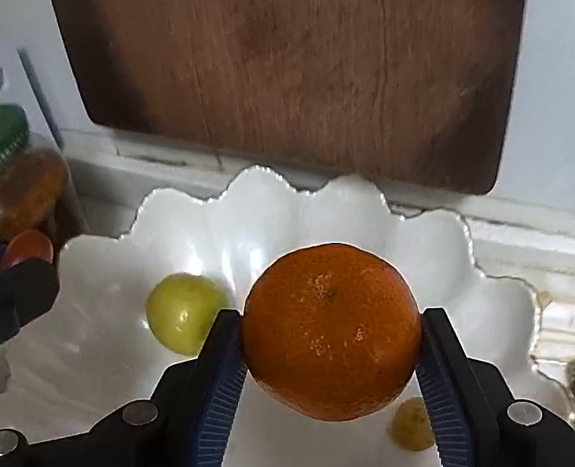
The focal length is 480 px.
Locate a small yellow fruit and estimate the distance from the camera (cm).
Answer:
411,424, 21.8 centimeters
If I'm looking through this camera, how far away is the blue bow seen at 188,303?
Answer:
I don't see the blue bow anywhere in the frame.
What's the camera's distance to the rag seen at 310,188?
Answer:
No rag in view, so I can't say.
